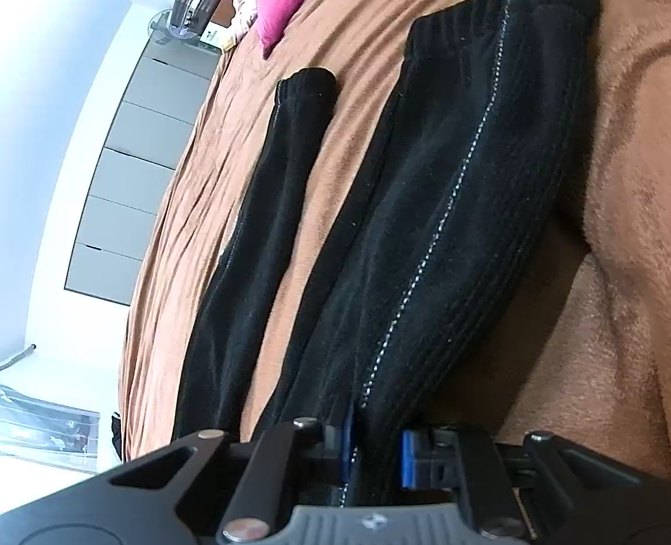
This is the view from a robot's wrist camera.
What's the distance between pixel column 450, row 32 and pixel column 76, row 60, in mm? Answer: about 3726 mm
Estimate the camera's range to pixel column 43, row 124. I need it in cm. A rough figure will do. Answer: about 275 cm
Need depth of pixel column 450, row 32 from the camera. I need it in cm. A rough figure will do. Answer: about 22 cm
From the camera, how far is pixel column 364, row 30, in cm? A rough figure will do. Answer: about 37 cm
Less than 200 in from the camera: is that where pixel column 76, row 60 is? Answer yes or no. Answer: yes
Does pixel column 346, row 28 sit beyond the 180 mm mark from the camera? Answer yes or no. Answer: yes
